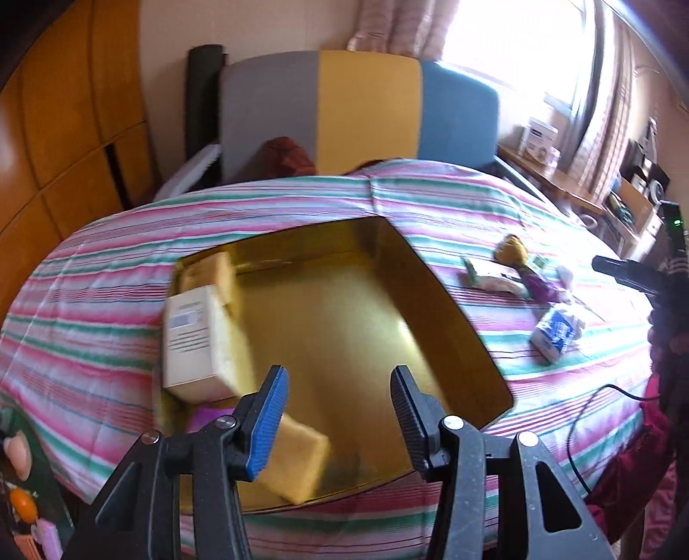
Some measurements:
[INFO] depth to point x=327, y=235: 33.3 centimeters
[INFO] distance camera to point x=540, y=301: 32.6 centimeters
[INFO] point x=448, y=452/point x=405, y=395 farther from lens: point x=405, y=395
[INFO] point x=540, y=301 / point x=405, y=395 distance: 36.9 centimeters
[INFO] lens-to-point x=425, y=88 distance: 71.0 centimeters
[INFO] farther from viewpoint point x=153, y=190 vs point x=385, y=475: point x=153, y=190
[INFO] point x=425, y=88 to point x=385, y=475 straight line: 110.9 centimeters
